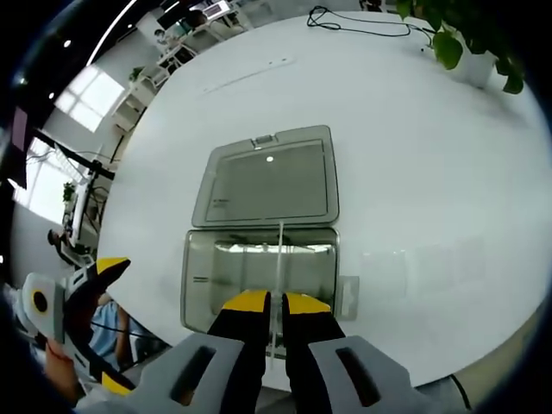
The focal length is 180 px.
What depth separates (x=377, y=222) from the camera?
164 mm

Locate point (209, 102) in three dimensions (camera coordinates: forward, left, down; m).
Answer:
(0.358, 0.160, -0.260)

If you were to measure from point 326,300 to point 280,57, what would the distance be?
1.624ft

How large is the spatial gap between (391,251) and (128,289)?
485mm

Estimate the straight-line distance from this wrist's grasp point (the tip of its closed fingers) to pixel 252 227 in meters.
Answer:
0.070

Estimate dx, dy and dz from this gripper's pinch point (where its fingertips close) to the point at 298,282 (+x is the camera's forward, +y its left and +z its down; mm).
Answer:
(48, -18, 10)

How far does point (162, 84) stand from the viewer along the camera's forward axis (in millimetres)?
2259

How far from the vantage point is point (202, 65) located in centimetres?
53.0

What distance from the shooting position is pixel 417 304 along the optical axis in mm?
122

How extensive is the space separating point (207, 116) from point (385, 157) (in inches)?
13.55

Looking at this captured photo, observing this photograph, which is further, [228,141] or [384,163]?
[228,141]

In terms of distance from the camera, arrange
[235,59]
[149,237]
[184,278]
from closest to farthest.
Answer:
[184,278]
[149,237]
[235,59]

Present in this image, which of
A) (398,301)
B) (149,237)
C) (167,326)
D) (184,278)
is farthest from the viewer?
(149,237)

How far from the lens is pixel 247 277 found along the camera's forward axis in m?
0.195

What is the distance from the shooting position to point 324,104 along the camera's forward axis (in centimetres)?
23.2

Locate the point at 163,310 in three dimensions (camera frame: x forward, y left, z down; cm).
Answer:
(22.8, 18.7, 16.3)

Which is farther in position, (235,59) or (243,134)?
(235,59)

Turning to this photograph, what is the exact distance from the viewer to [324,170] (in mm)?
171

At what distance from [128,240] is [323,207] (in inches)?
16.77

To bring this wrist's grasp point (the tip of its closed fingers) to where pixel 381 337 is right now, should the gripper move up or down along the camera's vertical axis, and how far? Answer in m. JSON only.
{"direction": "down", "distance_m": 0.063}

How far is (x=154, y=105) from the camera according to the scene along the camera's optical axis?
580 mm

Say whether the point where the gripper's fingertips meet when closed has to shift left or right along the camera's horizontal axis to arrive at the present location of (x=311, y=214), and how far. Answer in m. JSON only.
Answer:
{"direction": "right", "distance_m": 0.027}

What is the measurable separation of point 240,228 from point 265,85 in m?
0.293

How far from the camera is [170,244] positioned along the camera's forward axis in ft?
0.847

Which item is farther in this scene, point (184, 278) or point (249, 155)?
point (249, 155)

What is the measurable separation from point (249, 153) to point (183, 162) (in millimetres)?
174

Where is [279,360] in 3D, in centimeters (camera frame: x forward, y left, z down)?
(15.2, -0.3, 16.5)
